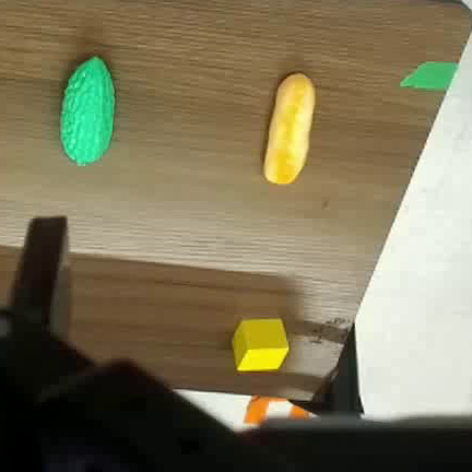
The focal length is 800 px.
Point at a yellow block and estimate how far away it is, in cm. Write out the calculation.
Location: (260, 335)
Endpoints: (233, 346), (287, 343)
Apparent size = √((287 - 233)² + (346 - 343)²) = 54 px
Physical size ≈ 5.5 cm
Depth = focal length × physical size / apparent size = 800 × 5.5 / 54 = 81.5 cm
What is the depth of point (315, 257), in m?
0.762
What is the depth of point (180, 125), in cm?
67.5
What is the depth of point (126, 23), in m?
0.623
